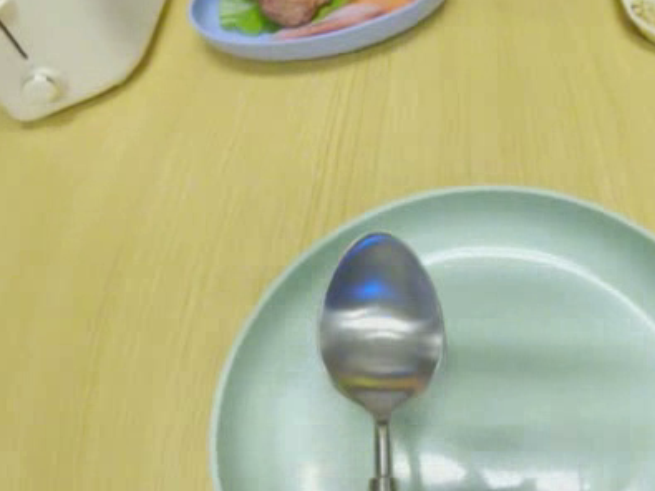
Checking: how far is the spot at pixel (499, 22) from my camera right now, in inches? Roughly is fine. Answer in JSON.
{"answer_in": 13}
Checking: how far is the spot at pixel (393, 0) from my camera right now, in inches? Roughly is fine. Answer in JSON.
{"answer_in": 14}
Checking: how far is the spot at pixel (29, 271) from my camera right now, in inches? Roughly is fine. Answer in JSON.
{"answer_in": 11}
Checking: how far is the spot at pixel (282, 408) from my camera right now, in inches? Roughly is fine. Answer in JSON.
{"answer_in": 8}
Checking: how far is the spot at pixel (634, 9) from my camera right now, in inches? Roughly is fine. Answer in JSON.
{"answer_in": 12}
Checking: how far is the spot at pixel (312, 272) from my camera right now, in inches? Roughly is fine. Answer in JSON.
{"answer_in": 8}
